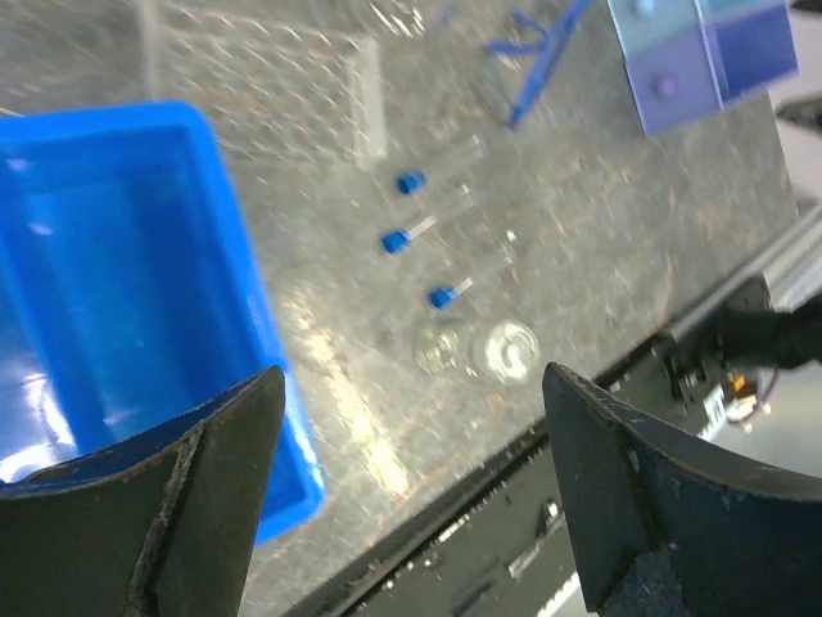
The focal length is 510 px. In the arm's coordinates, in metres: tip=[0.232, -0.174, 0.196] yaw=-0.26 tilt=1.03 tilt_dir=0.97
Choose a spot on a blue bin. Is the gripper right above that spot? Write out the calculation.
Blue bin: at (135, 315)
Spot straight below the gripper: (273, 357)
Offset right in the image ≈ -0.076 m
Offset up in the image ≈ 0.024 m
Image right, in the arm's axes = (cos(yaw), sin(yaw)) = (cos(-0.26), sin(-0.26)) = (0.966, -0.257)
Image up, in the arm's axes = (-sin(yaw), cos(yaw)) = (0.257, 0.966)
Move = offset right × image right + offset up × image up = -0.076 × (0.966, -0.257) + 0.024 × (0.257, 0.966) = (-0.067, 0.043) m
Target = tip + move = (0.232, -0.174) + (-0.067, 0.043) = (0.165, -0.131) m
Length of the move = √((-0.067)² + 0.043²) = 0.080 m
Lined up (within 0.02 m)? 0.080 ≥ 0.02, so no
